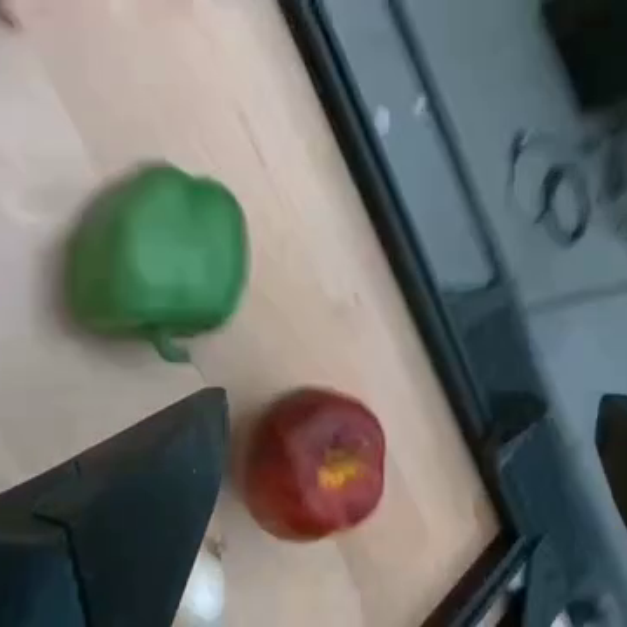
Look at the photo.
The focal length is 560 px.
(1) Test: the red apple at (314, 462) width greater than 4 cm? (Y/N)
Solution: Y.
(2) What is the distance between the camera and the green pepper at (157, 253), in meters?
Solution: It's roughly 0.235 m from the lens.
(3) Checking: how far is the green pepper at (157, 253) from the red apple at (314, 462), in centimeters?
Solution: ~11.6 cm
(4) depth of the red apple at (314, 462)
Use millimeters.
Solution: 261 mm.
